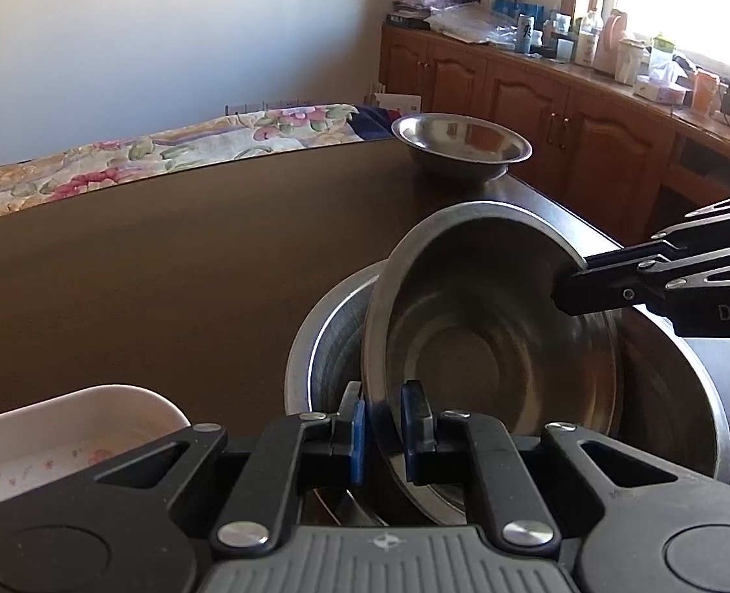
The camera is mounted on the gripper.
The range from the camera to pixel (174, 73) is 176.1 centimetres.
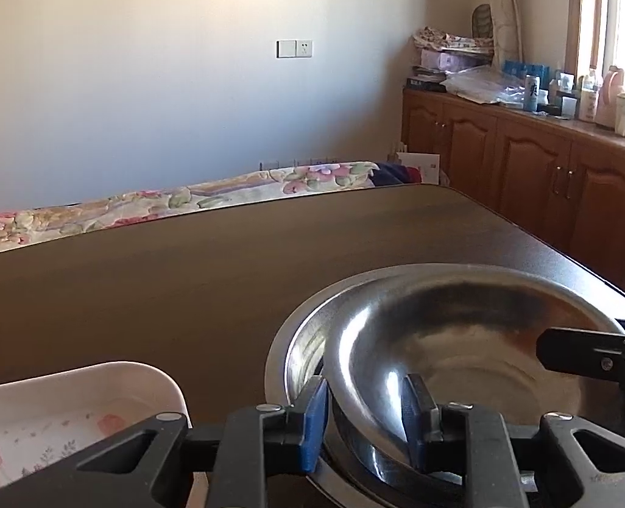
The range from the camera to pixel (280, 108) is 211.3 centimetres.
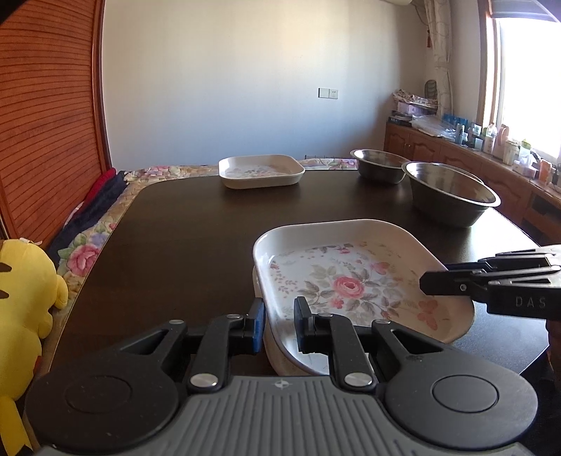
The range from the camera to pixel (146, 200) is 38.7 centimetres.
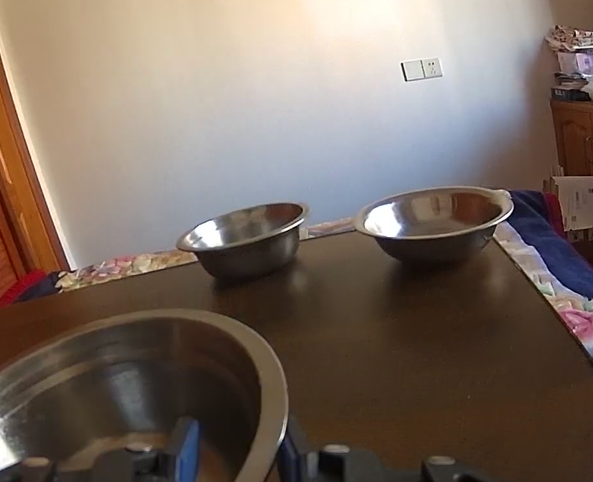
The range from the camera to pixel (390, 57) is 196.8 centimetres.
